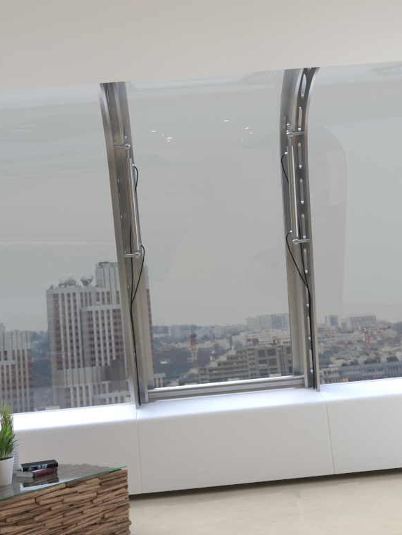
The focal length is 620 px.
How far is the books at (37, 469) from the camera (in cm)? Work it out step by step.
Endpoints: (16, 472), (57, 467)
Actual size ~ 26.8 cm
Size in the image = sqrt((57 - 16)**2 + (472 - 467)**2) = 41 px
Depth = focal length * actual size / size in the image = 620 * 26.8 / 41 = 405.3 cm
